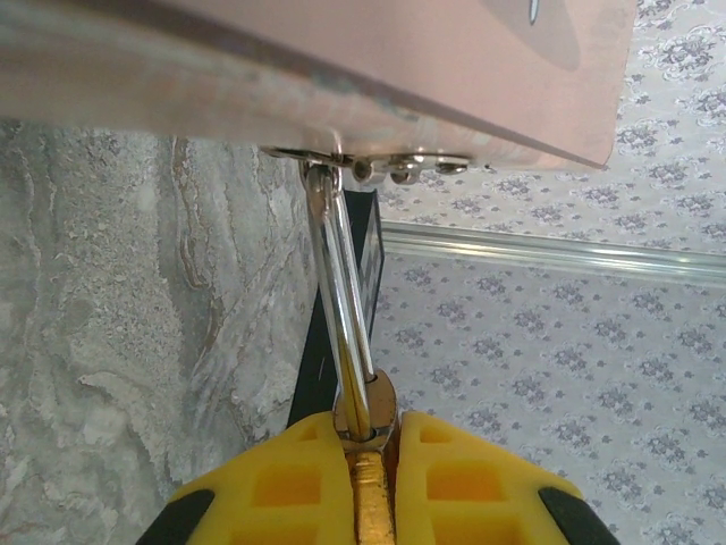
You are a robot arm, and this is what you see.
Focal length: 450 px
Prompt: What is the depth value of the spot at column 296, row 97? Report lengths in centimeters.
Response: 5.4cm

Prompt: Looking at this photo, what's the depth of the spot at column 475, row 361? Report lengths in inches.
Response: 28.3in

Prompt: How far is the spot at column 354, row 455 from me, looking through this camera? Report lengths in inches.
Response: 2.9in

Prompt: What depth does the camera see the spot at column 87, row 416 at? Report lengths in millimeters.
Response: 165mm

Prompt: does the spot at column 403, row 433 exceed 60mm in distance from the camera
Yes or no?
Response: Yes

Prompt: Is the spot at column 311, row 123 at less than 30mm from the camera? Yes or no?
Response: No

